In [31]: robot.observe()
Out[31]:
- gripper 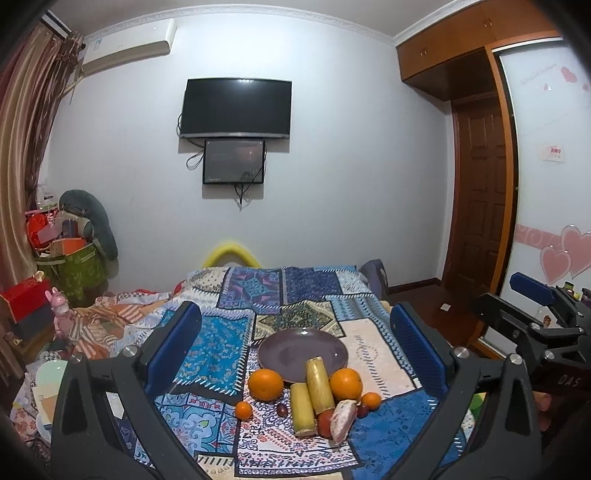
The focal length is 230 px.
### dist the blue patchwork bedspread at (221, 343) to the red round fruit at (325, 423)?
Looks like 31.2 cm.

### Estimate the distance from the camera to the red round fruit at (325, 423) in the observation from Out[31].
Around 25.9 cm.

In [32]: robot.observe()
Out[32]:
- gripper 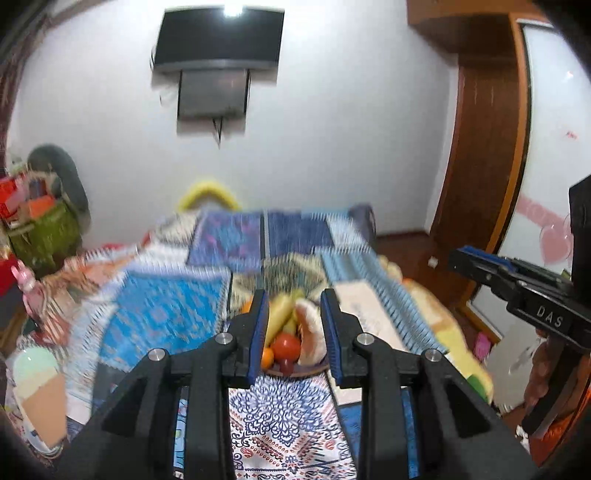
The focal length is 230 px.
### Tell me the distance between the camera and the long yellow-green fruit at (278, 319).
Maybe 34.3 cm.

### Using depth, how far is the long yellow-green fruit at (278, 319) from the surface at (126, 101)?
Roughly 144.3 cm in a straight line.

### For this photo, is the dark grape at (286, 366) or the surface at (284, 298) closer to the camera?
The dark grape at (286, 366) sits closer.

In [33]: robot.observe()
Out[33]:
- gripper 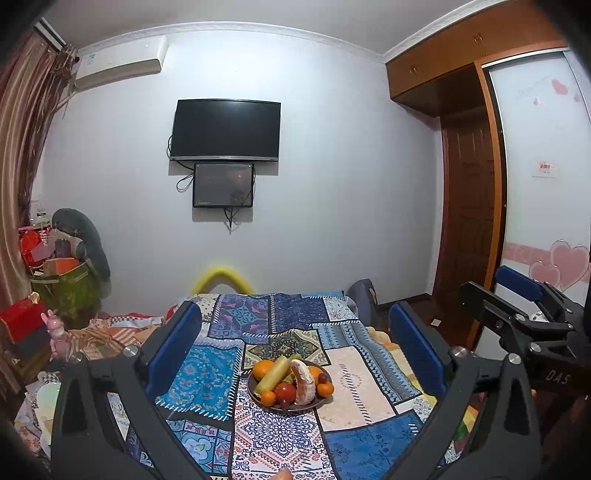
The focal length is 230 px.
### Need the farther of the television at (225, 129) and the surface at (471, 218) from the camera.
Looks like the surface at (471, 218).

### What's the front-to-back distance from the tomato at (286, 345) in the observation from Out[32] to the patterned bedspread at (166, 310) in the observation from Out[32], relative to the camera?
That's about 4.8 cm.

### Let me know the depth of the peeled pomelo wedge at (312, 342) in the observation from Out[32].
Around 31.6 cm.

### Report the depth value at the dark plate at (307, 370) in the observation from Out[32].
It's about 30.0 cm away.

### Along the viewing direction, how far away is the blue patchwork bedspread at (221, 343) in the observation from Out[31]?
It's about 47.6 cm away.

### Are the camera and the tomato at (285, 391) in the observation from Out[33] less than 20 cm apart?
no

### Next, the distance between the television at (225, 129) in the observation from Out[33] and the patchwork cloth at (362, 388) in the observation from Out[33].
Close to 151.7 cm.

